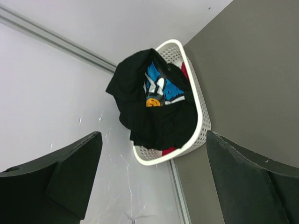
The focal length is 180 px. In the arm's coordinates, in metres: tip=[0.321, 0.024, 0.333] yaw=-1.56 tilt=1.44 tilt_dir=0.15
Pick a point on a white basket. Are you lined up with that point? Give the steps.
White basket: at (202, 117)
Going straight down, the gripper lands at: (277, 178)
Gap right in the picture ≈ -0.080 m
Gap up in the picture ≈ 0.126 m
Picture right, in the arm's axes = (cos(yaw), sin(yaw)) = (cos(-1.56), sin(-1.56)) = (0.011, -1.000)
Picture up, in the arm's axes = (-sin(yaw), cos(yaw)) = (1.000, 0.011)
Move = gap right × picture right + gap up × picture up = -0.080 × (0.011, -1.000) + 0.126 × (1.000, 0.011) = (0.125, 0.081) m
Goal = tip + move = (0.321, 0.024) + (0.125, 0.081) = (0.446, 0.105) m
Distance to move = √(0.125² + 0.081²) = 0.149 m
Lined up (within 0.02 m)? 0.149 ≥ 0.02, so no
